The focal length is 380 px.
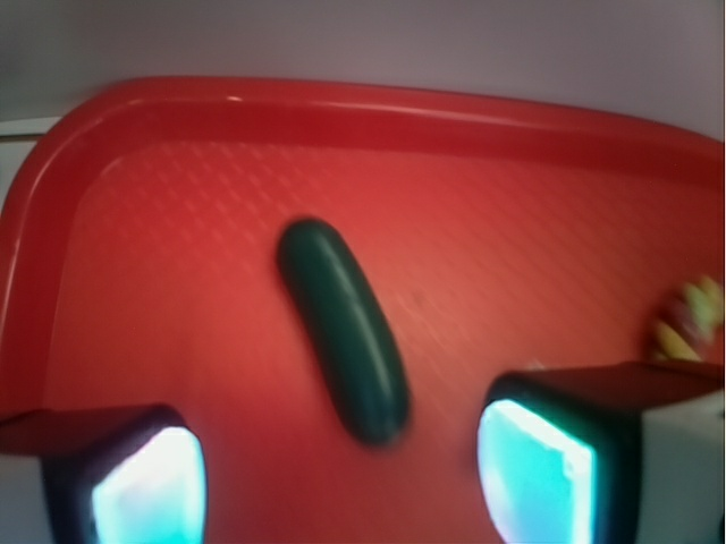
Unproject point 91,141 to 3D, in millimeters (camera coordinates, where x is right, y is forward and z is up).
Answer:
(-90, 127, 49)

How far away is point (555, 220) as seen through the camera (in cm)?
14.3

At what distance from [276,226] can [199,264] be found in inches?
1.18

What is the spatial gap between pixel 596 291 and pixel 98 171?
19.1cm

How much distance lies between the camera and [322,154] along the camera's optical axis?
0.141 meters

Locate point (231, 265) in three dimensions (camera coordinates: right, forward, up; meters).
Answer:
(-0.039, 0.130, 0.004)

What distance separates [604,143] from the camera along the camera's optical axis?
5.58 inches

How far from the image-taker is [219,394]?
0.396 ft

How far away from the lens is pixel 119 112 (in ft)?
0.419

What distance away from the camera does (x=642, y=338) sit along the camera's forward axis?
13.8 centimetres

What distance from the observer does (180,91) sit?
0.421 ft

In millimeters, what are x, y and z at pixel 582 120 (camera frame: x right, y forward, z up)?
(93, 140, 61)

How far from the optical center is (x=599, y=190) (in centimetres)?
14.8

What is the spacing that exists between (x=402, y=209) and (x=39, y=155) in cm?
13.0

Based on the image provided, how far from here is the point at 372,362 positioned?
11.4cm

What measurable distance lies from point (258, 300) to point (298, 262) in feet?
0.069

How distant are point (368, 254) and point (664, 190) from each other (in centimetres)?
13.6

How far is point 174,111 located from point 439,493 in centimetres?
15.9
